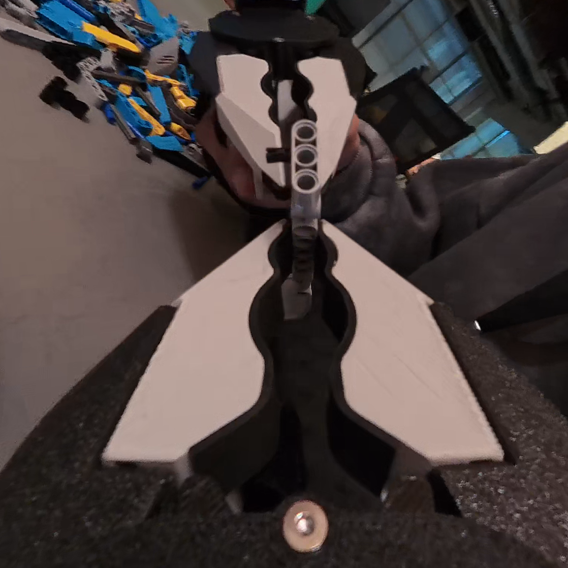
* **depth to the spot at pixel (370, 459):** 0.072m
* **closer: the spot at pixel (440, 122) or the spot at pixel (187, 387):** the spot at pixel (187, 387)
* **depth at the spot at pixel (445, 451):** 0.064m
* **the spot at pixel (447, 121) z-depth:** 1.256m
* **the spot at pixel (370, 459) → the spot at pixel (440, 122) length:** 1.410m
